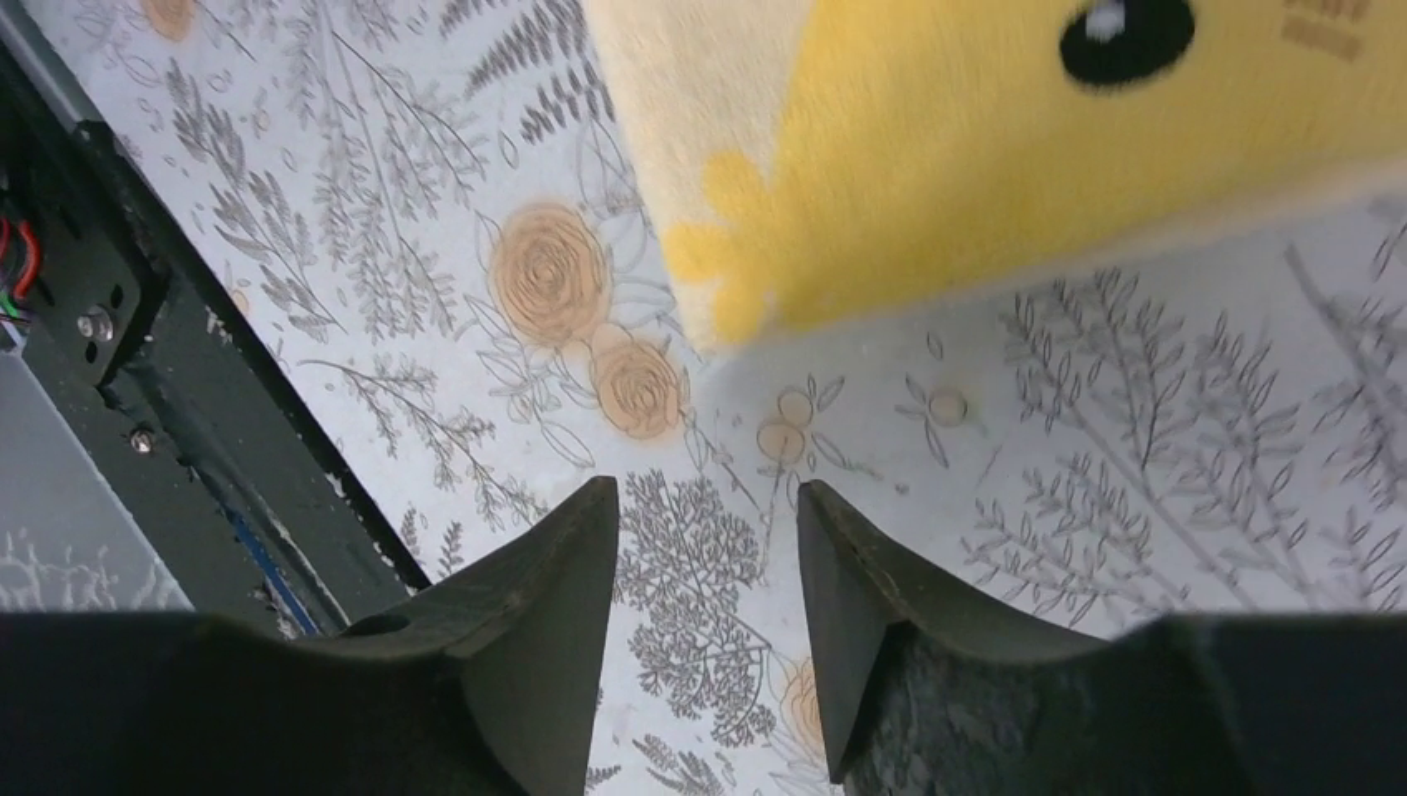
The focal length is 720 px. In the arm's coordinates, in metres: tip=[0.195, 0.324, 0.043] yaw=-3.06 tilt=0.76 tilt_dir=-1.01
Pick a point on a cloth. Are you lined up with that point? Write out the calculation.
Cloth: pixel (896, 148)
Spot straight below the gripper: (771, 442)
Offset right in the picture ≈ 0.032 m
Offset up in the picture ≈ 0.068 m
Picture right, in the arm's axes = (cos(yaw), sin(yaw)) = (cos(-3.06), sin(-3.06)) = (-0.997, -0.082)
Picture up, in the arm's axes = (-sin(yaw), cos(yaw)) = (0.082, -0.997)
Move = offset right · picture right + offset up · picture up = 0.032 · (-0.997, -0.082) + 0.068 · (0.082, -0.997) = (-0.026, -0.070) m
Target = tip + move = (0.195, 0.324) + (-0.026, -0.070) = (0.169, 0.254) m
Length of the move = √((-0.026)² + (-0.070)²) = 0.075 m
Lined up (within 0.02 m)? 0.075 ≥ 0.02, so no
